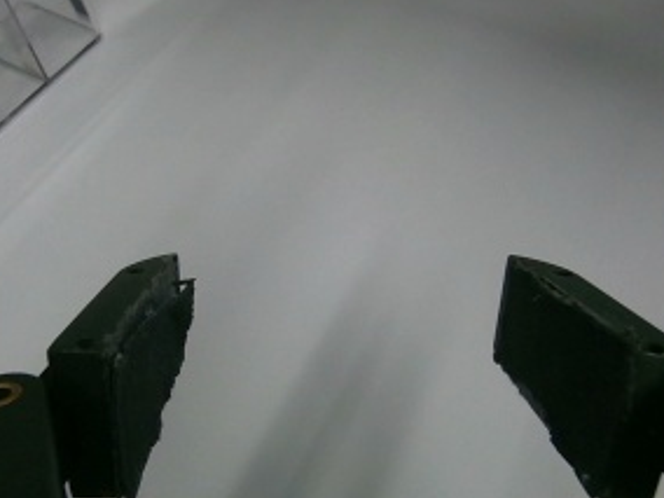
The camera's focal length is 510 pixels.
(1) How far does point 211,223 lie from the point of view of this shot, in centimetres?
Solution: approx. 20.7 centimetres
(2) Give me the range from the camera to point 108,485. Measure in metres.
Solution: approx. 0.070 metres
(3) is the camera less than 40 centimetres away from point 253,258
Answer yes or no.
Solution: yes
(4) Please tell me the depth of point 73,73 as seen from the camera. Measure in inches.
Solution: approx. 9.6 inches
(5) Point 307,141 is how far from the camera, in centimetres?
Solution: approx. 23.2 centimetres
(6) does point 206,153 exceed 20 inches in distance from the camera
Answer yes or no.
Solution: no
